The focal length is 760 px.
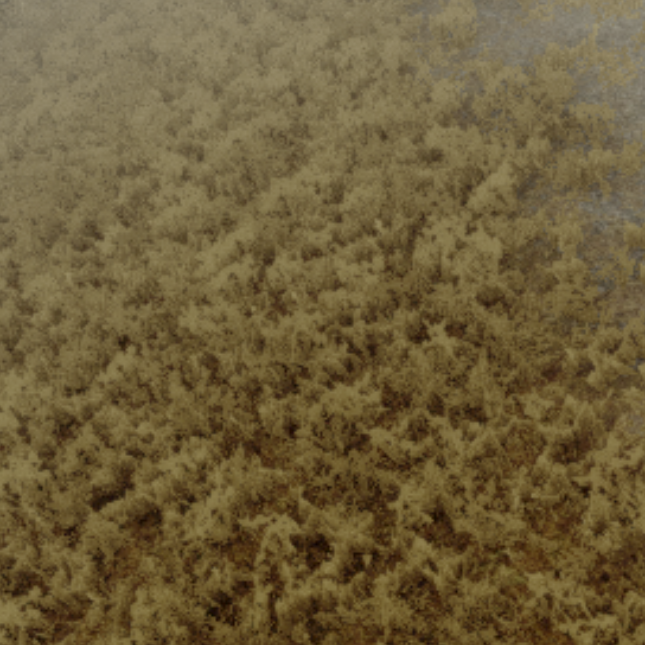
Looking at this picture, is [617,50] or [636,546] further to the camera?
[617,50]

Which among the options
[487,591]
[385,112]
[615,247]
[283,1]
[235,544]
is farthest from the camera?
[283,1]

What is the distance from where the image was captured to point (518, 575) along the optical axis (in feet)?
20.6

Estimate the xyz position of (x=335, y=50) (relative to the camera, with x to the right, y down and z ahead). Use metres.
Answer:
(0.16, -4.43, 12.28)

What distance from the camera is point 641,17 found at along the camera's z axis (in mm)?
10719

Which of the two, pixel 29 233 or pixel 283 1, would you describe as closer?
pixel 29 233

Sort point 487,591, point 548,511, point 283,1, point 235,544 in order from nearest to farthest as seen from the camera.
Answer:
point 487,591, point 548,511, point 235,544, point 283,1

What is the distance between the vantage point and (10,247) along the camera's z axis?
11215 mm

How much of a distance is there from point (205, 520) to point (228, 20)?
400 inches

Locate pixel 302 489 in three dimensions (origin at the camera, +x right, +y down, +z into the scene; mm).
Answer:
(-212, 1461, 6772)

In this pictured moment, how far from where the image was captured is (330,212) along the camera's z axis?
9.66 m

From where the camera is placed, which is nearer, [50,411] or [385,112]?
[50,411]

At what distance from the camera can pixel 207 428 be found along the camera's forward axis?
7541 mm

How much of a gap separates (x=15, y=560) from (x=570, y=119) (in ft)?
25.9

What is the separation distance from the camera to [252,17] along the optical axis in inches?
548

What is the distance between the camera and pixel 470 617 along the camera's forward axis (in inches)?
227

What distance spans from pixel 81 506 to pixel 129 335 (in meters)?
2.18

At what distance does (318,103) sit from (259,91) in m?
1.40

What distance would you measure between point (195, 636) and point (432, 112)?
6.98 m

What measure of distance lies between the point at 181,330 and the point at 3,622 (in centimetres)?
368

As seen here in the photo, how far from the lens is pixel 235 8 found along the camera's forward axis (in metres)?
15.0

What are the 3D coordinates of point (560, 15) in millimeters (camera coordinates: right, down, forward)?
(3364, -4454, 11295)

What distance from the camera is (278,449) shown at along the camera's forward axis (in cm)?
761
